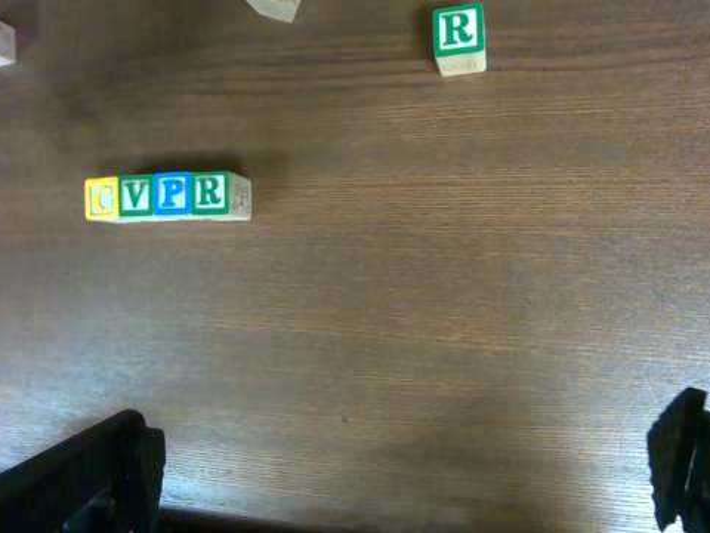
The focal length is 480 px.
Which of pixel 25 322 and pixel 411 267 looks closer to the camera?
pixel 411 267

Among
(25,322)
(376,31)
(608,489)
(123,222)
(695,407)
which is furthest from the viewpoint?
(25,322)

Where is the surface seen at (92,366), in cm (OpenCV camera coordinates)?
(-21.3, 8.1, 40.3)

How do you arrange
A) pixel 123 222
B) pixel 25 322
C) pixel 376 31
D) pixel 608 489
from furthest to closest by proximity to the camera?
pixel 25 322 > pixel 123 222 > pixel 376 31 > pixel 608 489

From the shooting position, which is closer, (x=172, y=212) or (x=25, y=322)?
(x=172, y=212)

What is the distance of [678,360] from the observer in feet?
0.913

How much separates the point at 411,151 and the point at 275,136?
10.3 cm

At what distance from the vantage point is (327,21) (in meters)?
0.346

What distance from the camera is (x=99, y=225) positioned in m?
0.402

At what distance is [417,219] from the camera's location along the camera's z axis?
1.067 feet

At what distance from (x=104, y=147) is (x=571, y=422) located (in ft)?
1.335

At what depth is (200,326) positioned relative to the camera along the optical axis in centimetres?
37.4

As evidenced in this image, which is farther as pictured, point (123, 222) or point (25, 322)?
point (25, 322)

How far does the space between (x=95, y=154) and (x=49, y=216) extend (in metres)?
0.068

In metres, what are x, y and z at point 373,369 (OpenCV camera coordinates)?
(0.013, 0.071, 0.334)

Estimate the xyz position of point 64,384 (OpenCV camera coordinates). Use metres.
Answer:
(-0.240, 0.098, 0.411)

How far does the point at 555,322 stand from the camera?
0.299 metres

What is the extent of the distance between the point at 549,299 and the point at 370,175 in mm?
146

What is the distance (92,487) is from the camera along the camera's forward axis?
0.076m

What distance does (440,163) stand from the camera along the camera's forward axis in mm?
321

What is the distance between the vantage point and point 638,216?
0.936 ft

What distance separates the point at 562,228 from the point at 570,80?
95 millimetres

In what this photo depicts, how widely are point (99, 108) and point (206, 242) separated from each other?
14.9cm
